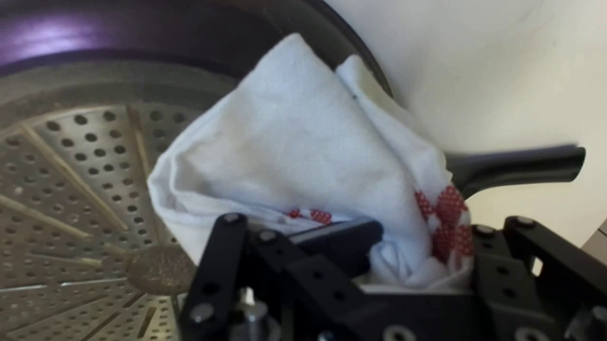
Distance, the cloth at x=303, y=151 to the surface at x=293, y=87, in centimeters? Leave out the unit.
2.5
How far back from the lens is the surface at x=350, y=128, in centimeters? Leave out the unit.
13.1
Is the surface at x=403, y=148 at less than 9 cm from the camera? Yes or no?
no
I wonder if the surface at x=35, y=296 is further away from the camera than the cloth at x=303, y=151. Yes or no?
yes
